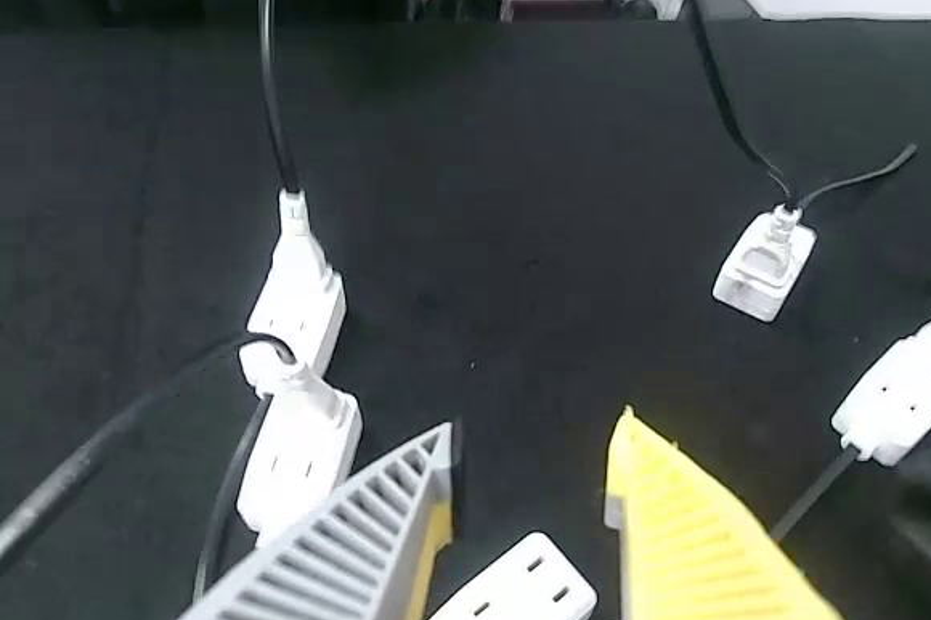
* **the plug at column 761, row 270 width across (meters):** 0.03
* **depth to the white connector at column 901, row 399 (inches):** 11
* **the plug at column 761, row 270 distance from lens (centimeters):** 32
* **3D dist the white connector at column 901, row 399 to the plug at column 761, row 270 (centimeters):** 8
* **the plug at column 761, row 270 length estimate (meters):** 0.05
